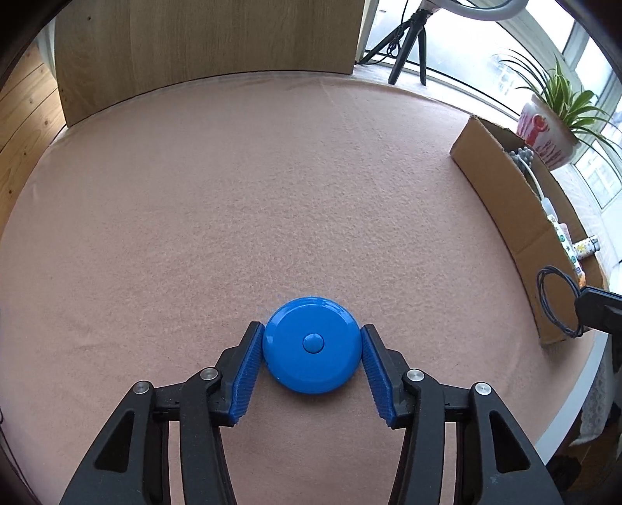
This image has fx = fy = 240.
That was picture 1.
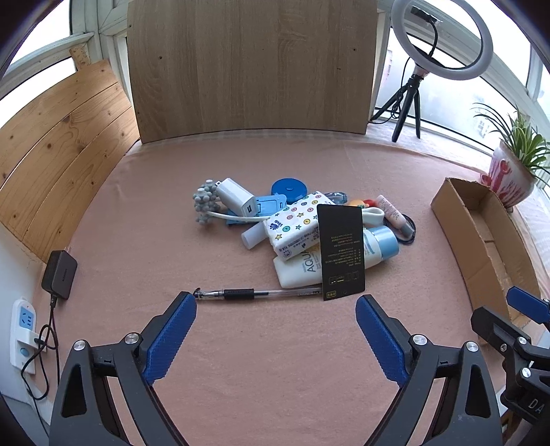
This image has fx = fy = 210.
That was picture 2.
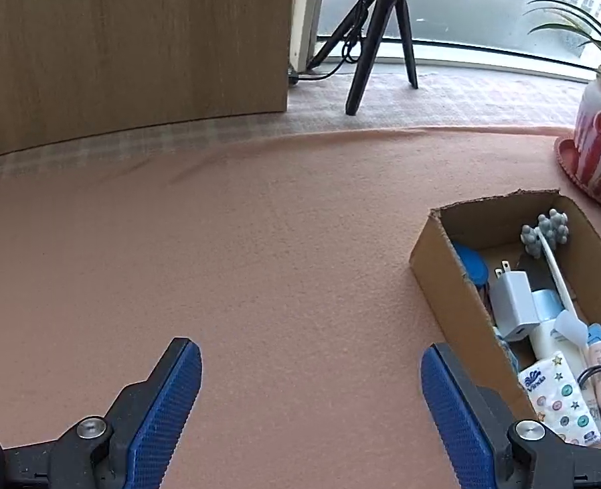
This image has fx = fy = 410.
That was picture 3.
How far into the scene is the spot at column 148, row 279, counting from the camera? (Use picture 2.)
Its depth is about 8.4 inches.
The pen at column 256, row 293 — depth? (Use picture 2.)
I'd estimate 8.0 inches.
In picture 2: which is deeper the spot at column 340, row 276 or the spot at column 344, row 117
The spot at column 344, row 117 is deeper.
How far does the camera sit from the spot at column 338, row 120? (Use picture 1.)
It's roughly 9.0 inches from the lens.
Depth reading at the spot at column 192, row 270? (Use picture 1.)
Close to 5.3 inches.
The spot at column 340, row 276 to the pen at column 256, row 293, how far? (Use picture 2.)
They're about 3.4 inches apart.
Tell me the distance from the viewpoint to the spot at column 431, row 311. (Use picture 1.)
It's about 5.7 inches away.
